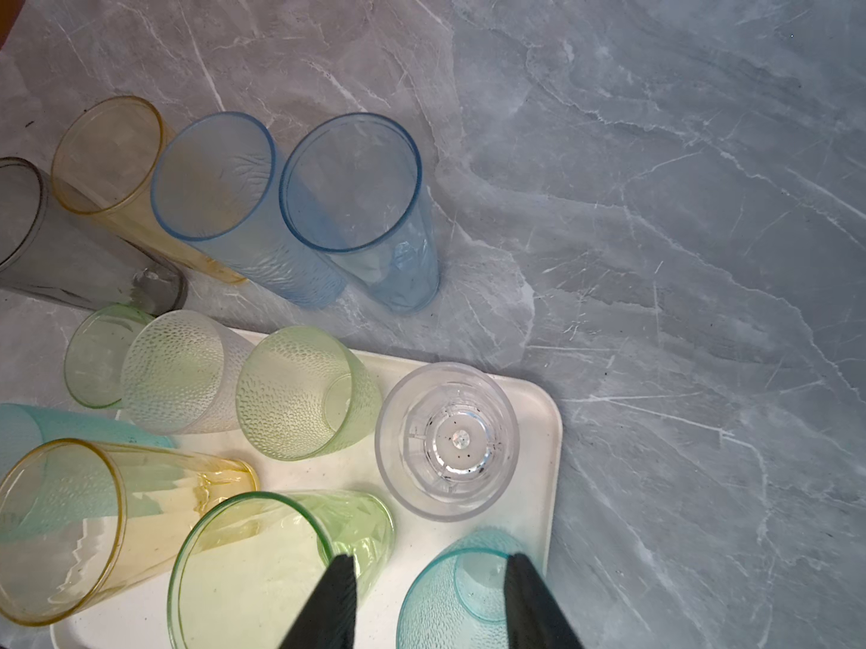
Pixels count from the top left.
Which way do we move the dimpled teal tumbler seen at column 6, row 430 to line it up with the gripper, right or left in the photo?
right
In terms of horizontal position, does the tray seen at column 114, row 639 sit left of the gripper? Reply YES or NO.
YES
Does the tray seen at column 114, row 639 need to move down or up in the image so that it reaches the dimpled teal tumbler seen at column 6, row 430?
up
